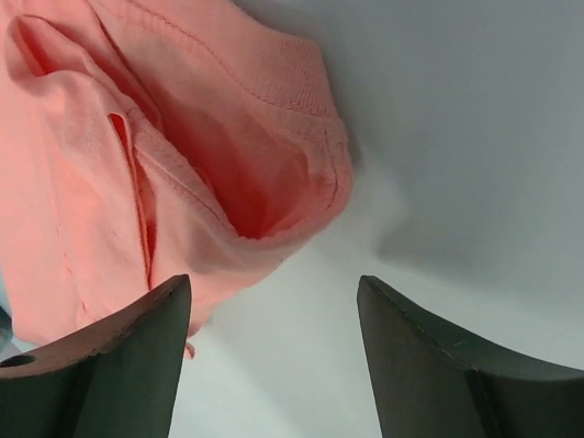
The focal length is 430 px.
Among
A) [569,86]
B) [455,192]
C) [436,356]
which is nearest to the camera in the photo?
[436,356]

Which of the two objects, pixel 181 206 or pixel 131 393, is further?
pixel 181 206

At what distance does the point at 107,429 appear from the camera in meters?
0.07

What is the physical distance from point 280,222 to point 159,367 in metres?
0.06

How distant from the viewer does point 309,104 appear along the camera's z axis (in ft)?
0.42

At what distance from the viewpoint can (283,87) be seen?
0.423 feet

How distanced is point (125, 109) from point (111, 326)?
0.08 meters

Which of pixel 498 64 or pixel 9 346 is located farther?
pixel 9 346

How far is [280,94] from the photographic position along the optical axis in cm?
12.9

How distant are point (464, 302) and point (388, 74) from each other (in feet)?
0.29

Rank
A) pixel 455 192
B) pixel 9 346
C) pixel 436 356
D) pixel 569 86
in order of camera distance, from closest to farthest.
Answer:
pixel 436 356
pixel 569 86
pixel 455 192
pixel 9 346

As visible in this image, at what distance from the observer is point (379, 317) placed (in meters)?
0.12

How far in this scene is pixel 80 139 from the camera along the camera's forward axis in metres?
0.15

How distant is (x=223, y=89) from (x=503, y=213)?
3.74 inches

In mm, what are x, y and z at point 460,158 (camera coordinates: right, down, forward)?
(51, -19, 137)

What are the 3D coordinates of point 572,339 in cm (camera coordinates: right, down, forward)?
(9.5, 4.1, 15.1)

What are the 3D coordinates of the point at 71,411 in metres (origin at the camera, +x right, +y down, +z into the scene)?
(-0.033, 0.029, 0.063)

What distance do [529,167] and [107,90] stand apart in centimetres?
13.1

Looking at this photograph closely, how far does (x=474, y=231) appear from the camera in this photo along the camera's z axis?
0.15 m

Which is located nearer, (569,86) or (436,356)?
(436,356)

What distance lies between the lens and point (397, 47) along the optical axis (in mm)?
131

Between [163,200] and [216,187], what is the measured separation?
20 millimetres

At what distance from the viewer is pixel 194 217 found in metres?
0.14
